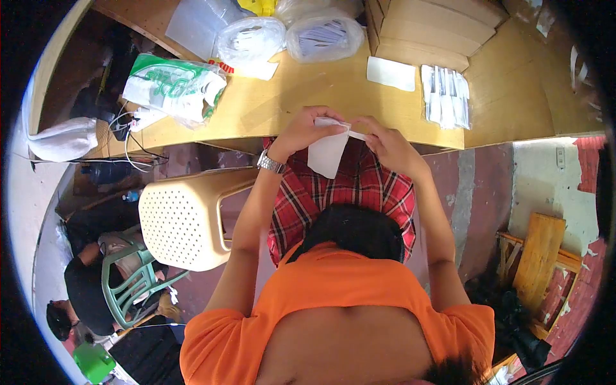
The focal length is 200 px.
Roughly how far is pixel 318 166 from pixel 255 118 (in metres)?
0.20

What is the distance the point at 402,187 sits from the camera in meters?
0.46

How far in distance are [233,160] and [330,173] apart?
79.1 centimetres

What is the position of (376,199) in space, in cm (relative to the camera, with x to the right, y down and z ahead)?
(16.3, 1.2, 44.9)

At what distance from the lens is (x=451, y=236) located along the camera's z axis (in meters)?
0.29

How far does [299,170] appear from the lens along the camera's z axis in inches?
20.83

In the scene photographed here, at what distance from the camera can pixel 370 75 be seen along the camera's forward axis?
0.40 metres

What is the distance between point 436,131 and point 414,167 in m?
0.23

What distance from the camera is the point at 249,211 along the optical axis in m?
0.34

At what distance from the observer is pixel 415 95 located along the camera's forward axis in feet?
1.31

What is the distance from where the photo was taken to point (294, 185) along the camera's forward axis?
48.7 cm

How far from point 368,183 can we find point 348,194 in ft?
0.20

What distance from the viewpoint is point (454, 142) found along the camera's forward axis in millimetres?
399

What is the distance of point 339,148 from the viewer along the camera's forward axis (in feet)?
1.18

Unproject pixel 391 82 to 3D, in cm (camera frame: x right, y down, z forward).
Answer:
(20.4, -27.3, 39.6)

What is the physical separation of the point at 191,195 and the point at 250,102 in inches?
11.09

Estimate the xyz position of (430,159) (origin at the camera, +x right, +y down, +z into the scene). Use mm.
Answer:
(685, -197, 946)
